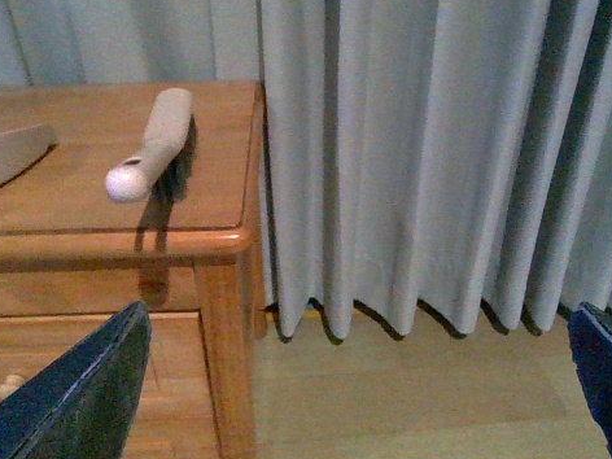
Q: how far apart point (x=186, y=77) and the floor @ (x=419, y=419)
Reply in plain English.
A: ~65.2 centimeters
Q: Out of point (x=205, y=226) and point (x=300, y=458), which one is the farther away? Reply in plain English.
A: Probably point (x=300, y=458).
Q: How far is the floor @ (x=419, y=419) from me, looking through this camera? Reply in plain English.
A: Approximately 84.6 centimeters.
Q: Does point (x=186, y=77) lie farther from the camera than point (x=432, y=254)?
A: No
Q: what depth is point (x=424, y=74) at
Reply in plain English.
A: 75.1 centimeters, roughly.
